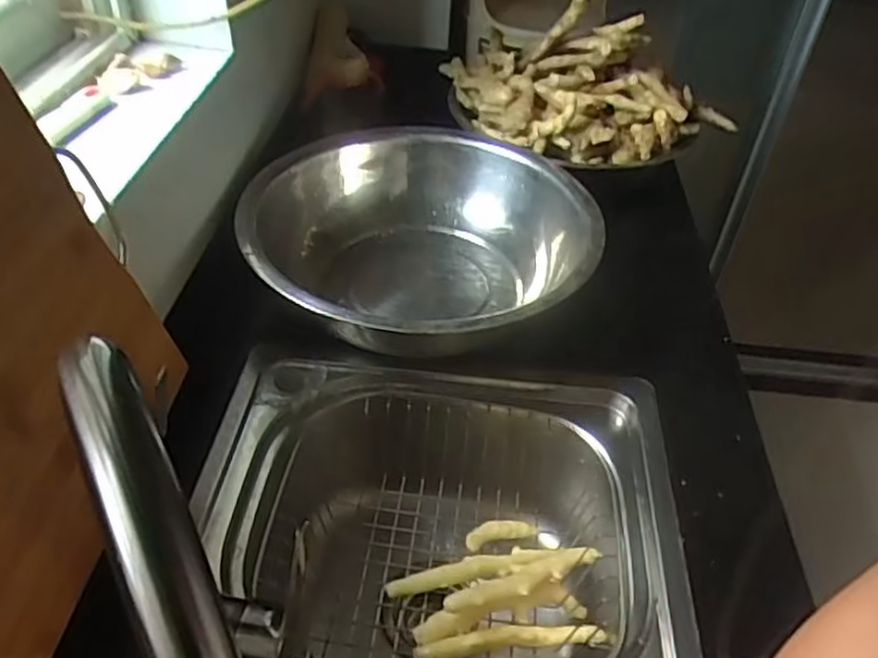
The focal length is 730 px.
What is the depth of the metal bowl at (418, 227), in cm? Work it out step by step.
Edge pixels: (236, 241), (606, 241)
Physical size ≈ 41.3 cm
Apparent size = 606 − 236 = 370 px
Depth = focal length × physical size / apparent size = 730 × 41.3 / 370 = 81.5 cm
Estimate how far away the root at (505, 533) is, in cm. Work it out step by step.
Edge pixels: (464, 543), (534, 525)
Physical size ≈ 7.1 cm
Apparent size = √((534 − 464)² + (543 − 525)²) = 72 px
Depth = focal length × physical size / apparent size = 730 × 7.1 / 72 = 72.0 cm
